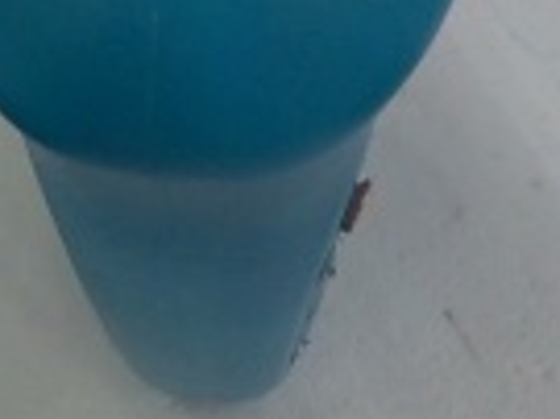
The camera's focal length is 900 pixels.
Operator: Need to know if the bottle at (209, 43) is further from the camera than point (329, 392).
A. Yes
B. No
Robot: B
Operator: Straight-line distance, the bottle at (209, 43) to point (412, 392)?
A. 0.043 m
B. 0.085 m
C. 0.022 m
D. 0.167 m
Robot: D
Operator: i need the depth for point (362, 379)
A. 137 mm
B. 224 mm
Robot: B
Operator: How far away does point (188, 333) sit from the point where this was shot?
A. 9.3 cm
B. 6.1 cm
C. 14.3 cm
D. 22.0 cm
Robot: C
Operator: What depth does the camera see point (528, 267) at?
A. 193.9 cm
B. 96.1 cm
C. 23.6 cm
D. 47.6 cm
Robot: C
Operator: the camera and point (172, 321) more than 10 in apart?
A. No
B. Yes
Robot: A
